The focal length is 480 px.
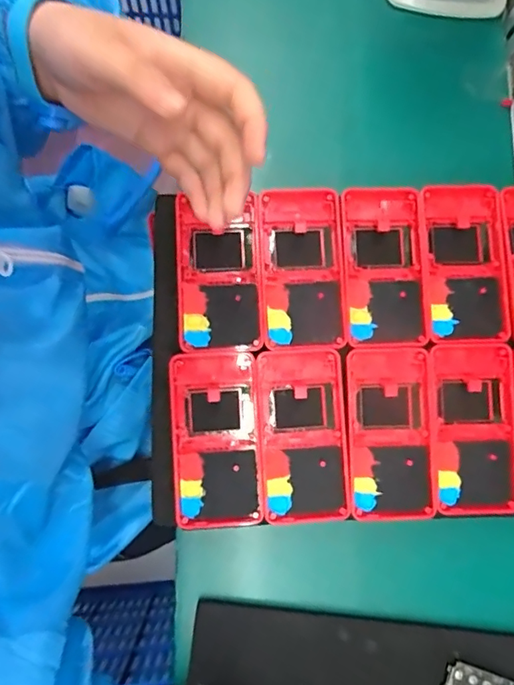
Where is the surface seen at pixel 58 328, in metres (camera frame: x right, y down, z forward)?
(-0.125, -0.009, 0.305)

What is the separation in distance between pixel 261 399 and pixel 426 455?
0.415 ft

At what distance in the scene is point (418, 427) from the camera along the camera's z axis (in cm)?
35.7

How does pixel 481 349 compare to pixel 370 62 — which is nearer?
pixel 481 349

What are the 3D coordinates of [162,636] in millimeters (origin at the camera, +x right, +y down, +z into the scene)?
(-170, 527, 869)

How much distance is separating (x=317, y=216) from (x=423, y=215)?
82 mm

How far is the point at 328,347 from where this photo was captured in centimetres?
35.3

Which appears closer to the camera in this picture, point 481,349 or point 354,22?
point 481,349

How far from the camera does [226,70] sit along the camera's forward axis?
0.247 metres

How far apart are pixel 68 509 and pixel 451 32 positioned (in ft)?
1.680

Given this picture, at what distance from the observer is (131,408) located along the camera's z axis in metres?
0.441

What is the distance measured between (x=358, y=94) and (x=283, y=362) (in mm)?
334

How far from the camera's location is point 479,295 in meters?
0.368

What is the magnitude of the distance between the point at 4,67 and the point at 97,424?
0.275 m

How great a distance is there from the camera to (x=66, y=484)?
13.09 inches

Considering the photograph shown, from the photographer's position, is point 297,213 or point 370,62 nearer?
point 297,213

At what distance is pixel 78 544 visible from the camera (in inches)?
11.79

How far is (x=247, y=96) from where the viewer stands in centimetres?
24.5

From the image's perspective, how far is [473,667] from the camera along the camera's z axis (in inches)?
14.21

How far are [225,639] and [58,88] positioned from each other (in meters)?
0.390

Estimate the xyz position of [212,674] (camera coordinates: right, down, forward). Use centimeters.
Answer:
(-3.3, 24.5, 35.8)
